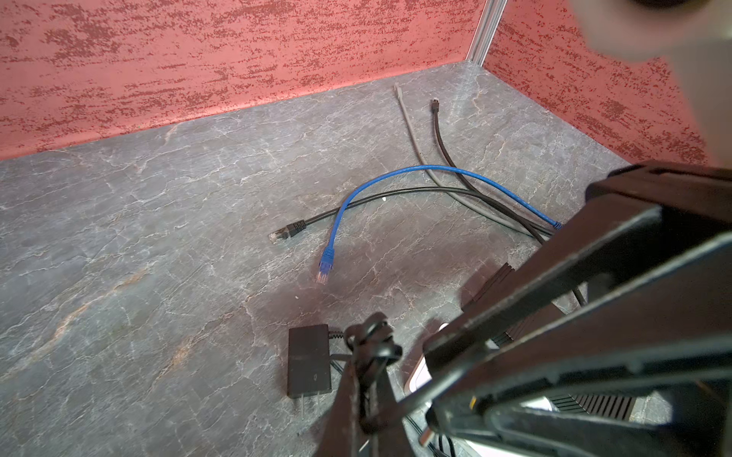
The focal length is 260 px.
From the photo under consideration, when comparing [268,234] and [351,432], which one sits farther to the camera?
[268,234]

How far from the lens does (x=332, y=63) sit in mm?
514

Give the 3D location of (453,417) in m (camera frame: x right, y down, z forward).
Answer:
(0.026, 0.052, 0.074)

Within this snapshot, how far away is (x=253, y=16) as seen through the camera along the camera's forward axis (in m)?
0.398

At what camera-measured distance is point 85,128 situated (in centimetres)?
38.8

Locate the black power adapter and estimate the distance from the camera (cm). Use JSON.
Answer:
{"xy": [309, 360], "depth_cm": 21.7}

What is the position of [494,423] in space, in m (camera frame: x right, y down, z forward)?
(0.037, 0.051, 0.072)

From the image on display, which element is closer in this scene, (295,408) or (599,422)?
(599,422)

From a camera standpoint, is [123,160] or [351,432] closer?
[351,432]

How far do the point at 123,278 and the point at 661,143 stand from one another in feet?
2.758

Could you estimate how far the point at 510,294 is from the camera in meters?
0.082

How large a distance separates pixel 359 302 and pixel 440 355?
191 mm

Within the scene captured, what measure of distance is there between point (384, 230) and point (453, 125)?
0.910 ft

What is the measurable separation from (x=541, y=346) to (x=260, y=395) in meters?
0.230

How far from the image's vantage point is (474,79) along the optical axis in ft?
1.967

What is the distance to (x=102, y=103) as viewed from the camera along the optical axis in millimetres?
378

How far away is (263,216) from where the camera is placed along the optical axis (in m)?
0.327

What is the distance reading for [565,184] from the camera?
1.356 ft
